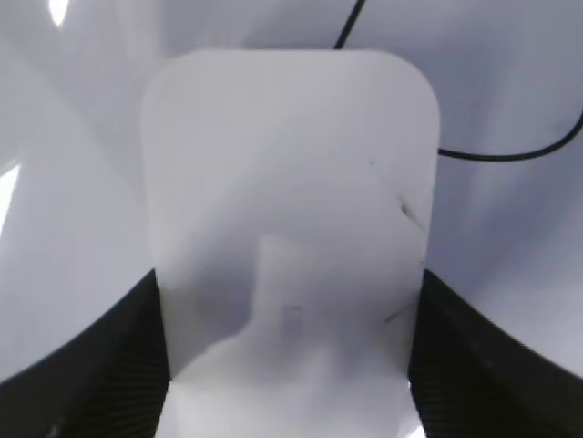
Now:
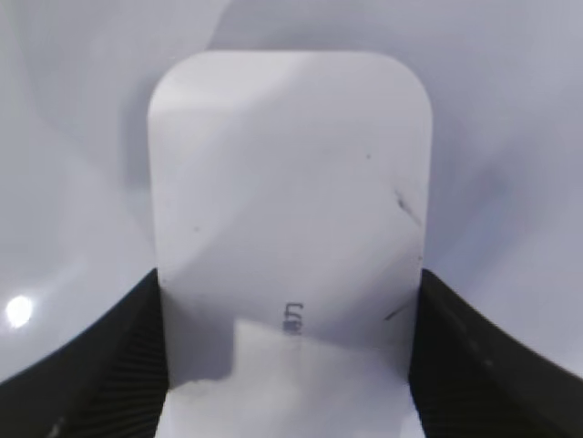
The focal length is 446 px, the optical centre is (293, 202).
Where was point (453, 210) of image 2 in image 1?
[455, 83]
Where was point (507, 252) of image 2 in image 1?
[544, 116]
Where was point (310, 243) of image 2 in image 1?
[231, 152]
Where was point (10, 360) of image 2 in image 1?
[93, 311]
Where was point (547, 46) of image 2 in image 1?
out of view
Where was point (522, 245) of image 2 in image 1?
[563, 102]
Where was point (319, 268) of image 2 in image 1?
[249, 176]
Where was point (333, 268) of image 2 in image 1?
[262, 173]
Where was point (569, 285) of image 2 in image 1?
out of view
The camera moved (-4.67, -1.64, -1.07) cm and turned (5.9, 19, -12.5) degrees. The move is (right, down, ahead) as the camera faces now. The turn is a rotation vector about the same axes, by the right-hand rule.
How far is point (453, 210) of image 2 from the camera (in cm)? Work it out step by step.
Same point in image 1: (455, 83)
Lens distortion: small
Without the rotation = (455, 83) rotated by (-5.9, -19, 12.5) degrees = (315, 156)
Shift in x = 315 − 453 = -138 px
Pixels from centre = 315 − 293 = 22 px
Depth = (focal length × move right − pixels from centre × move ahead) ÷ shift = (446 × (-4.67) − 22 × (-1.07)) ÷ (-138) = (-2082.82 − (-23.54)) ÷ (-138) = -2059.28 ÷ (-138) = 14.9 cm
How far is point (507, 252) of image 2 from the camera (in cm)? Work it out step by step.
Same point in image 1: (544, 116)
Lens distortion: small
Without the rotation = (544, 116) rotated by (-5.9, -19, 12.5) degrees = (380, 204)
Shift in x = 380 − 507 = -127 px
Pixels from centre = 380 − 293 = 87 px
Depth = (focal length × move right − pixels from centre × move ahead) ÷ shift = (446 × (-4.67) − 87 × (-1.07)) ÷ (-127) = (-2082.82 − (-93.09)) ÷ (-127) = -1989.73 ÷ (-127) = 15.7 cm
